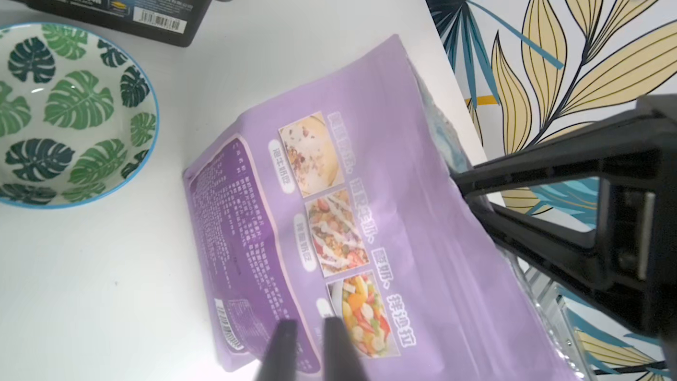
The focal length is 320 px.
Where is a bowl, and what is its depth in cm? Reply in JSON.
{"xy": [42, 108], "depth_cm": 24.8}
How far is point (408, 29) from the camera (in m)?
0.56
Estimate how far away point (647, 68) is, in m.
0.44
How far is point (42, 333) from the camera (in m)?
0.22
